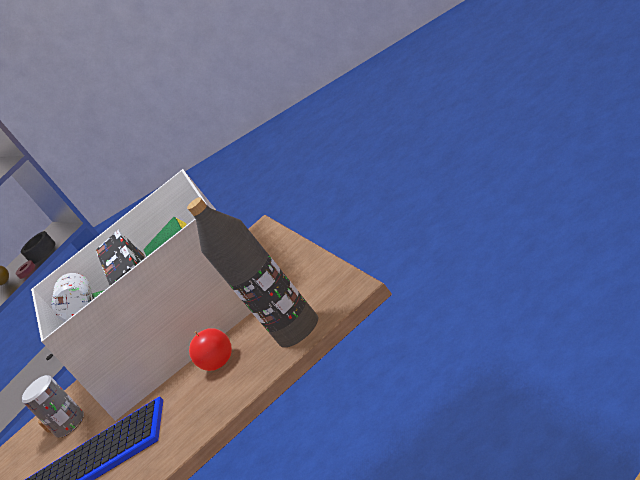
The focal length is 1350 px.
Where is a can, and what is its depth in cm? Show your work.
Position in the image: (53, 406)
Edges: (31, 384), (74, 428)
Size in pixels = √((74 − 31)² + (428 − 384)²) = 62 px
True size ≈ 12.3 cm
Depth = focal length × true size / size in pixels = 1350 × 12.3 / 62 = 267.8 cm
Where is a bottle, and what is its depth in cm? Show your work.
Position in the image: (253, 275)
Edges: (192, 201), (305, 337)
Size in pixels = √((305 − 192)² + (337 − 201)²) = 177 px
True size ≈ 31.8 cm
Depth = focal length × true size / size in pixels = 1350 × 31.8 / 177 = 242.5 cm
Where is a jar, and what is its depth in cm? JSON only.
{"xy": [70, 295], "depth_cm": 265.3}
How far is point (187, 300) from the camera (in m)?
2.579
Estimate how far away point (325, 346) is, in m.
2.370
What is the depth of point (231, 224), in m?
2.325
